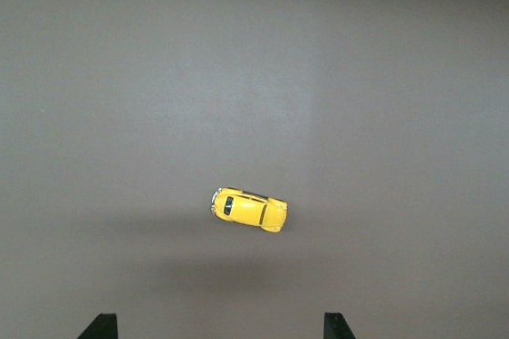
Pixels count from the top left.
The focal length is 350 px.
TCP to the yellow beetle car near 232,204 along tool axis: 32.3 centimeters
